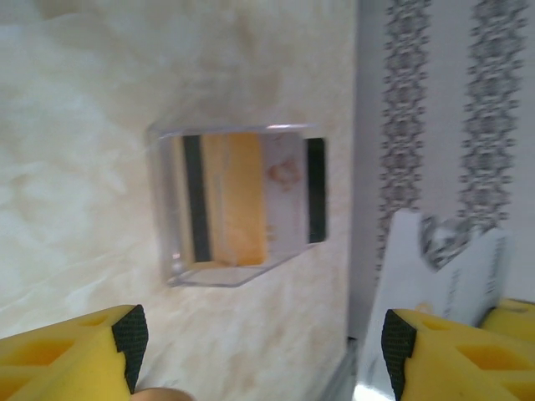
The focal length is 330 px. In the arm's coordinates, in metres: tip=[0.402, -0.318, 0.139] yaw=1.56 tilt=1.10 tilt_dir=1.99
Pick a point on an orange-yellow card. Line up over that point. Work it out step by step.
Orange-yellow card: at (235, 195)
Where the gripper would land: (40, 264)
Error right in the picture ≈ 0.101 m
Error up in the picture ≈ 0.029 m
Picture right, in the arm's axes = (cos(yaw), sin(yaw)) = (cos(1.56), sin(1.56)) = (0.011, 1.000)
Picture up, in the arm's axes = (-sin(yaw), cos(yaw)) = (-1.000, 0.011)
Move = error right · picture right + error up · picture up = 0.101 · (0.011, 1.000) + 0.029 · (-1.000, 0.011) = (-0.028, 0.101) m
Target = tip + move = (0.402, -0.318) + (-0.028, 0.101) = (0.374, -0.217) m
Distance to move = √((-0.028)² + 0.101²) = 0.105 m
Lined up to begin with (within 0.02 m)? 0.105 ≥ 0.02, so no
